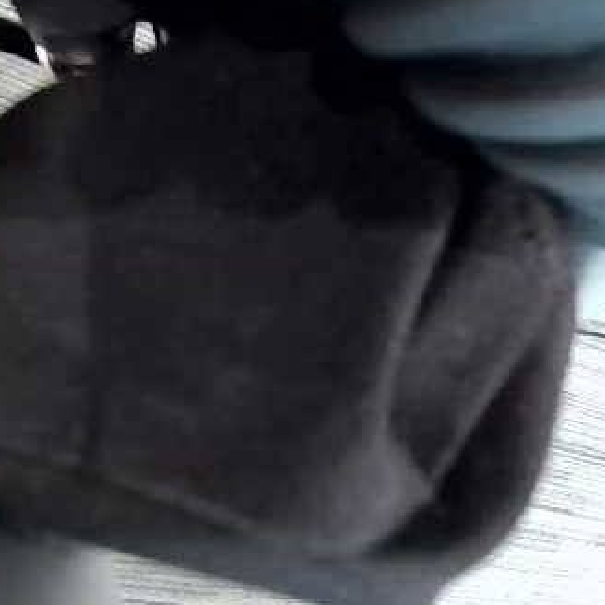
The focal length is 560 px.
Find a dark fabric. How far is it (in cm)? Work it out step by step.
Location: (225, 321)
Edges: (168, 559), (295, 48)
Size in pixels = √((295 − 168)² + (559 − 48)²) = 527 px
Real size ≈ 8.1 cm
Distance = focal length × real size / size in pixels = 560 × 8.1 / 527 = 8.6 cm
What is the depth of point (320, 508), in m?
0.076
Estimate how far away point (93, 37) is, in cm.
11.5
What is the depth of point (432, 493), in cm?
8.0
